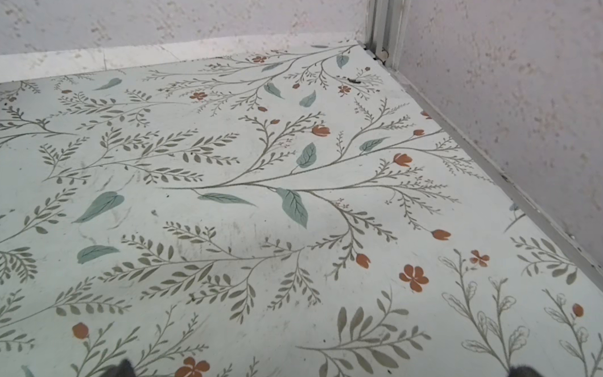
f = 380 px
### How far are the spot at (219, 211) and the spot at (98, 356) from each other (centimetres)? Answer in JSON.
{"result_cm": 10}

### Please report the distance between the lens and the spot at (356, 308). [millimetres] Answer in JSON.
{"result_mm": 211}

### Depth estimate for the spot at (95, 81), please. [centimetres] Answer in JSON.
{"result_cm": 39}

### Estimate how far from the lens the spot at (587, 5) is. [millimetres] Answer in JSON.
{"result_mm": 255}

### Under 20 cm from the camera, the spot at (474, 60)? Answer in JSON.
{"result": false}

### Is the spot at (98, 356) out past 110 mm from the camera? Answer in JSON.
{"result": true}

